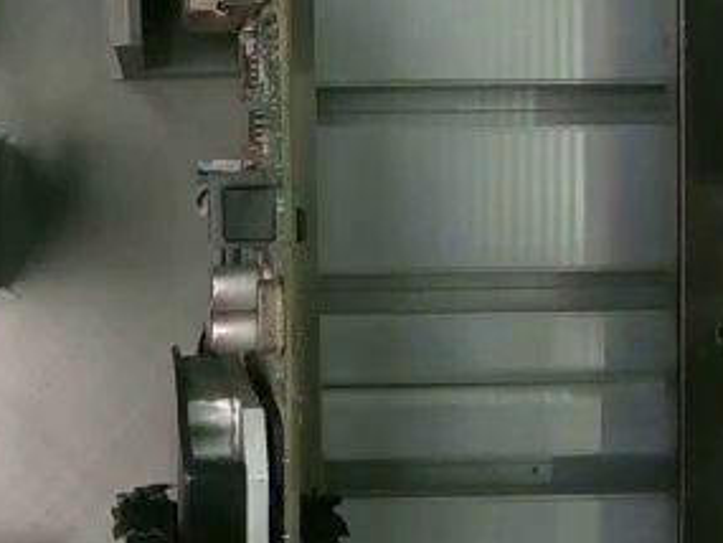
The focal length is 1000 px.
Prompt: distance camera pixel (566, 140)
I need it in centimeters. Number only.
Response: 22.3

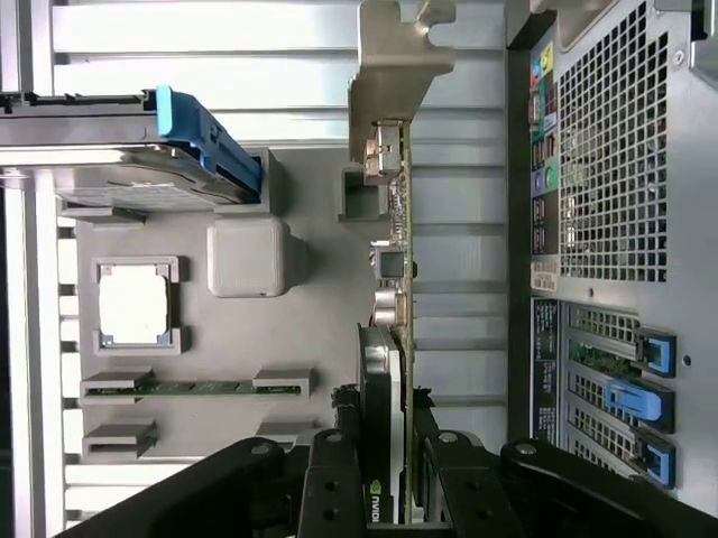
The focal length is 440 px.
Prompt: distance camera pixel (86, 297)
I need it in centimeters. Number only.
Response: 29.9

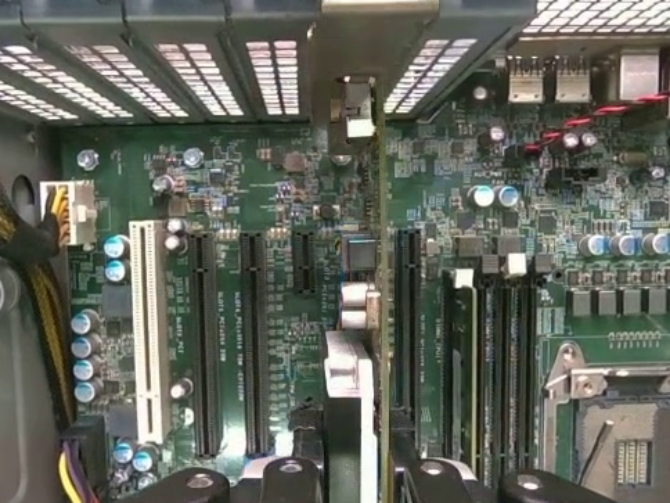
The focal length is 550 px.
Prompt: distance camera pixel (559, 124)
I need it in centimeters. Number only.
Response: 22.3

